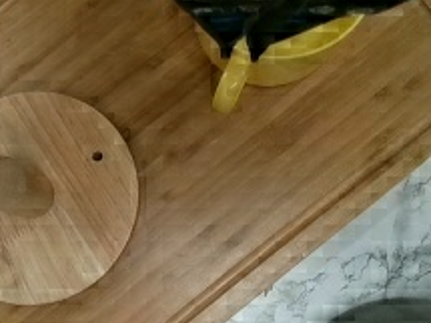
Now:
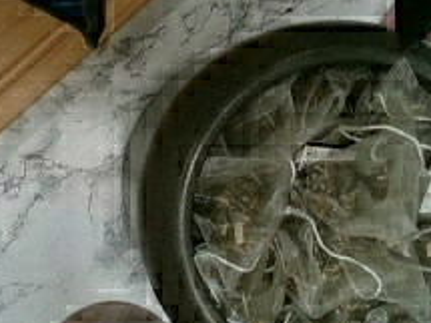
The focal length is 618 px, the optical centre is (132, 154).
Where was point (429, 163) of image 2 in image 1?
out of view
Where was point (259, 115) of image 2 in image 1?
out of view
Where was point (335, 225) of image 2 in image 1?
out of view
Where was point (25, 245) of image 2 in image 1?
out of view
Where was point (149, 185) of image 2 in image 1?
out of view
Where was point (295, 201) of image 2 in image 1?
out of view
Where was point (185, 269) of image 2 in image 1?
out of view
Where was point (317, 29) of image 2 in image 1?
out of view
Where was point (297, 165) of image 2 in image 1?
out of view
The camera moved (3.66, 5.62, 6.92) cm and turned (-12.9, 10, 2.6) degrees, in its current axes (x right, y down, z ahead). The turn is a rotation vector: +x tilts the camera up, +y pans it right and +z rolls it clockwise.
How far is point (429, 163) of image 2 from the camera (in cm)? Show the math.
Match in image 1: out of view, so can't triangulate
Estimated depth ~ 24.3 cm
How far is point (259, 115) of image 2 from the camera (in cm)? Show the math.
Match in image 1: out of view, so can't triangulate
Estimated depth ~ 24.0 cm
